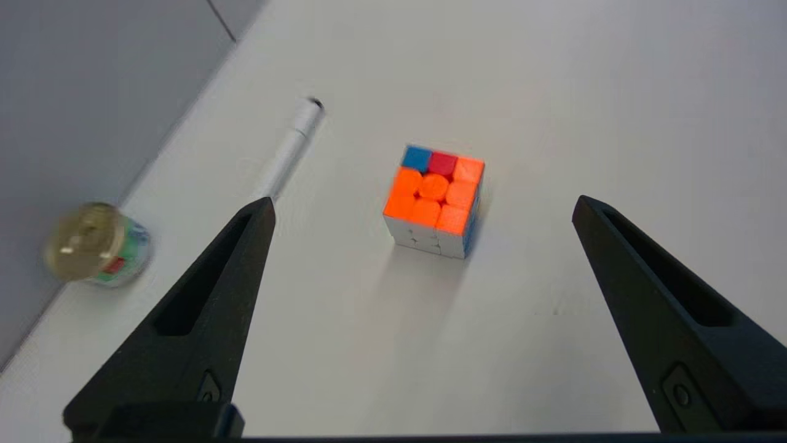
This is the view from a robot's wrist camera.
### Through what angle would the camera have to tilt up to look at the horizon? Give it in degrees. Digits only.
65

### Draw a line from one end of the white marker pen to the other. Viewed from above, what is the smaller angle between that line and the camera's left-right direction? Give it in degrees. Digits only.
66

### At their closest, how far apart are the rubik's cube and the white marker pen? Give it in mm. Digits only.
113

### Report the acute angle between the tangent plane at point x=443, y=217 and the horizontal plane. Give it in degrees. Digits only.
1

